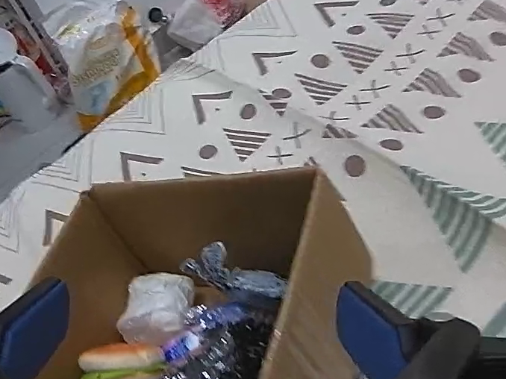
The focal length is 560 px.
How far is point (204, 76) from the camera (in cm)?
52.7
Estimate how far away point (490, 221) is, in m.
0.276
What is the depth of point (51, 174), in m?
0.518
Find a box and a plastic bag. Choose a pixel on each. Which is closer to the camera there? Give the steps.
Box: pixel (286, 222), depth ≈ 28.6 cm
Plastic bag: pixel (100, 37), depth ≈ 125.7 cm
Depths: 28.6 < 125.7
Closer to the camera: box
